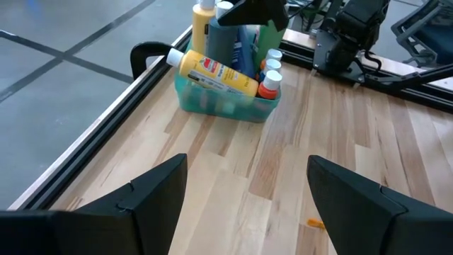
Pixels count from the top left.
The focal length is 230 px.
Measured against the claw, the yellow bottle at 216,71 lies left.
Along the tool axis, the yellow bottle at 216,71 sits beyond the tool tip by 28.6 centimetres.
